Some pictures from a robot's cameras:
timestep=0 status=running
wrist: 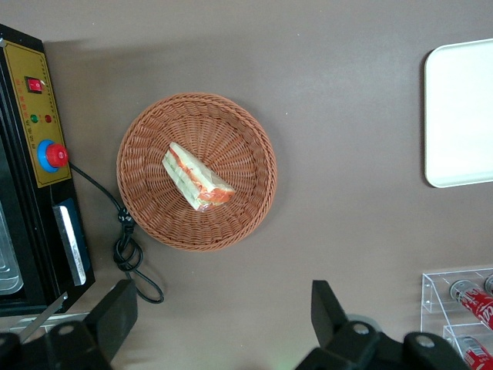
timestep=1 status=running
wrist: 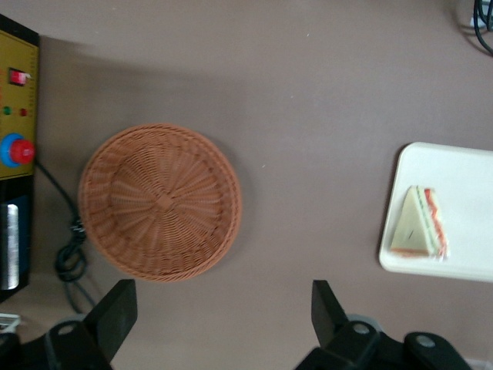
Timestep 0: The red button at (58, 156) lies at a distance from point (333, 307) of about 55 cm.
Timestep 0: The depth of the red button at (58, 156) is 52 cm.
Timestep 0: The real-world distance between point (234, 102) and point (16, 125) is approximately 34 cm.
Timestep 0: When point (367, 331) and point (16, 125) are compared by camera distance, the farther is point (16, 125).
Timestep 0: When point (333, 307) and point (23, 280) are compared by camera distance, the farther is point (23, 280).
